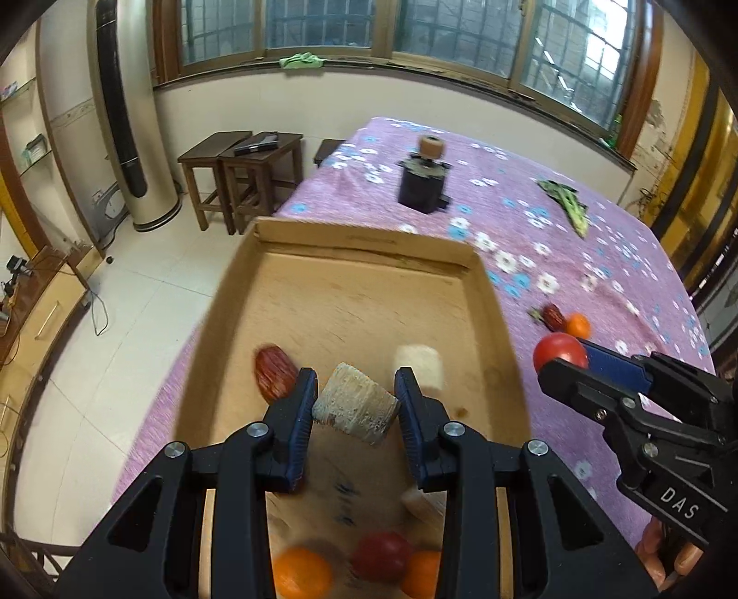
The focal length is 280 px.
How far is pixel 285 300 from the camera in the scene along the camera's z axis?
223 mm

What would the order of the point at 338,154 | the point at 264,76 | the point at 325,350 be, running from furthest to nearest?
the point at 264,76 > the point at 338,154 > the point at 325,350

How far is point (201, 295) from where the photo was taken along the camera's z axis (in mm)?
1173

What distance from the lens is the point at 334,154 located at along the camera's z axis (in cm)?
40.5

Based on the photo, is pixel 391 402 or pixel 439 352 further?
pixel 439 352

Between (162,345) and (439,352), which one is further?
(162,345)

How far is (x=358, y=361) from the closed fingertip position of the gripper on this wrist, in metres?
0.067

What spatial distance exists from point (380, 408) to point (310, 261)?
0.178 metres

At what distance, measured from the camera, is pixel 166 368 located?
93.4 cm

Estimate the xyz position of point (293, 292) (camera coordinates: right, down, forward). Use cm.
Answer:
(-5.0, -0.8, 22.9)

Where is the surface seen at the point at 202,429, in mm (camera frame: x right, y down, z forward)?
(-93, 77, 143)

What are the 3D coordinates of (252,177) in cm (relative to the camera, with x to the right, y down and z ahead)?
(-57.0, -69.9, 141.5)

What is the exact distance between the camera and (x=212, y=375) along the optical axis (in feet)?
0.541

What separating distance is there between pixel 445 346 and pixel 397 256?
0.301ft

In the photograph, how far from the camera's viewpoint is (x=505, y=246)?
310 millimetres

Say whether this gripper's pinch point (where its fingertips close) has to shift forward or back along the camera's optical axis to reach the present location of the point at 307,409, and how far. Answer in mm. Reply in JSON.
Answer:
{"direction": "back", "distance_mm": 34}

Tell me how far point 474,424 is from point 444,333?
0.256 feet

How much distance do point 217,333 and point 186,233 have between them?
1597mm

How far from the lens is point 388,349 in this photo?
0.207 m

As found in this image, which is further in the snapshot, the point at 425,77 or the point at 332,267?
the point at 425,77

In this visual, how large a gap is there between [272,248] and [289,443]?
0.665 feet

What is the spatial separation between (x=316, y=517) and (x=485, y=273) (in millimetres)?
224

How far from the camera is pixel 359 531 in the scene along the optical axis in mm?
125

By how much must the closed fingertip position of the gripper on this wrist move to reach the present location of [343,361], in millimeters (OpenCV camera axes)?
(-7, 6, 65)

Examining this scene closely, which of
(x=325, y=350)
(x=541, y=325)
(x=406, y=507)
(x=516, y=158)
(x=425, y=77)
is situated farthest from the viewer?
(x=425, y=77)

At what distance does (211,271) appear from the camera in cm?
126.8

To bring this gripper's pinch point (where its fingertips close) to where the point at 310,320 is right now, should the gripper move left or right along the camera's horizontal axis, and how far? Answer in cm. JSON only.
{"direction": "left", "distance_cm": 3.3}
